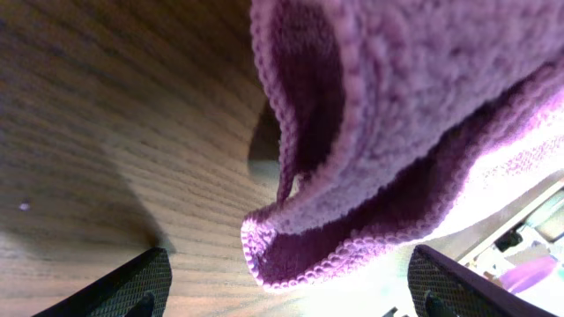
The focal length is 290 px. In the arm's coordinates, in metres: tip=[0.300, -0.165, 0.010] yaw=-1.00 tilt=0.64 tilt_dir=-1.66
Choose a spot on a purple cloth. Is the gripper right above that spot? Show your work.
Purple cloth: pixel (467, 129)
Going straight down, the gripper lands at: (251, 208)
Gap right in the image ≈ 0.041 m
Gap up in the image ≈ 0.051 m
Image right, in the arm's axes = (cos(yaw), sin(yaw)) = (cos(-1.00), sin(-1.00)) = (0.540, -0.841)
Image up, in the arm's axes = (-sin(yaw), cos(yaw)) = (0.841, 0.540)
Move = gap right * image right + gap up * image up = 0.041 * (0.540, -0.841) + 0.051 * (0.841, 0.540) = (0.065, -0.007) m
New position = tip + move = (0.300, -0.165) + (0.065, -0.007) = (0.365, -0.172) m
Distance to move = sqrt(0.065^2 + (-0.007)^2) = 0.065 m
Lined up (within 0.02 m)? 0.065 >= 0.02, so no
